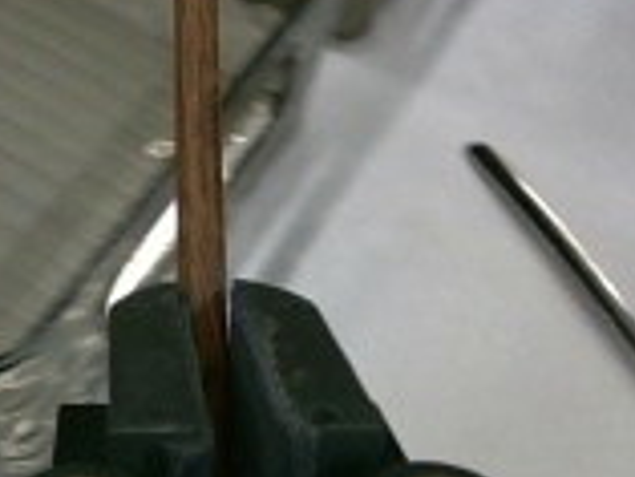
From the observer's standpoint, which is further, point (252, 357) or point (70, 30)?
point (70, 30)

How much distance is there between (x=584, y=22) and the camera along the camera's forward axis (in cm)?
33.7

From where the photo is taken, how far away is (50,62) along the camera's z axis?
279 millimetres

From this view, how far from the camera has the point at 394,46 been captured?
31.4 centimetres

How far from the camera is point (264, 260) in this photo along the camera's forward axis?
258 millimetres

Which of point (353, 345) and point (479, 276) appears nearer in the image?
point (353, 345)

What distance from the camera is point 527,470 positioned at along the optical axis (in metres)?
0.240

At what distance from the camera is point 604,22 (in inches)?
13.33

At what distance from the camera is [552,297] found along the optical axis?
271 millimetres

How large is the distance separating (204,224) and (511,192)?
20.5 cm

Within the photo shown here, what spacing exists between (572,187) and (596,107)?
0.036 metres

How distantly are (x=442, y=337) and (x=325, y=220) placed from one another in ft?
0.158

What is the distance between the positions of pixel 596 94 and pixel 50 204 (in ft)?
0.605

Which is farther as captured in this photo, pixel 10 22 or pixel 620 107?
pixel 620 107

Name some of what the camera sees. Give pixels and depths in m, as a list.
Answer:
- thin brown wooden chopstick (200, 115): 0.098 m

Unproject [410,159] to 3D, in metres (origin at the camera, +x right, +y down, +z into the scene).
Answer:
(0.027, -0.024, 0.288)

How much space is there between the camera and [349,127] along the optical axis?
290 millimetres

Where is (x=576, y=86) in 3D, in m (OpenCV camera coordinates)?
(0.083, -0.050, 0.319)
